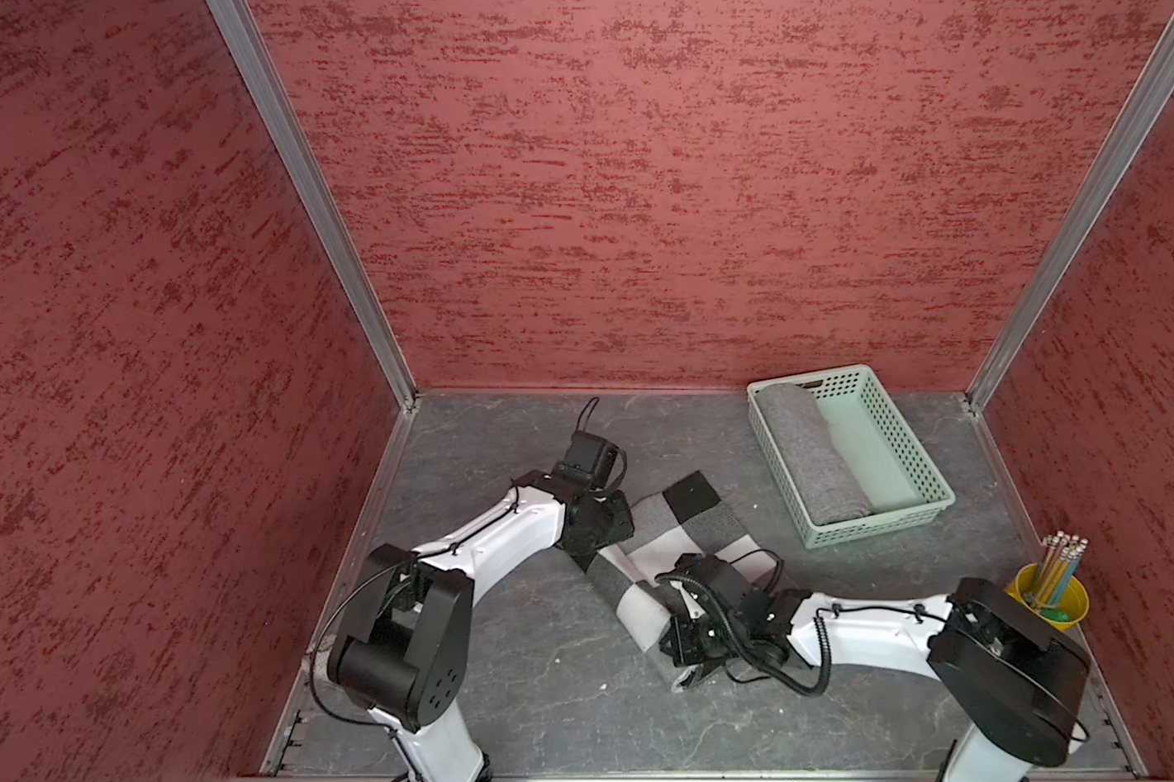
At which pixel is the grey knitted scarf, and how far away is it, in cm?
(796, 415), 108.8 cm
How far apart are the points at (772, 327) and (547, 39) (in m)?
0.59
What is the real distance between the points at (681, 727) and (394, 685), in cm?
47.1
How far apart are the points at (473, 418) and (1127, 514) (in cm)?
111.6
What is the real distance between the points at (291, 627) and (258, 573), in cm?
13.1
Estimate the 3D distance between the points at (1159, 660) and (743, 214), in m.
0.87
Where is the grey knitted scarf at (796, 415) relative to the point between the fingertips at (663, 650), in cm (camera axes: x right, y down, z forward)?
23.9, -35.6, 21.1
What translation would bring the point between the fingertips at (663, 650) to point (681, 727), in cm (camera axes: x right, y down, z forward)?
2.4, 9.2, -4.8
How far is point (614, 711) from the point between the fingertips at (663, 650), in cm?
10.8
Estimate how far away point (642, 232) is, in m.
0.98
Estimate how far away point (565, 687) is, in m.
0.87
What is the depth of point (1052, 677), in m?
0.48
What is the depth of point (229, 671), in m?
0.77
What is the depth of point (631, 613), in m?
0.89
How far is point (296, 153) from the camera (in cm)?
86.8
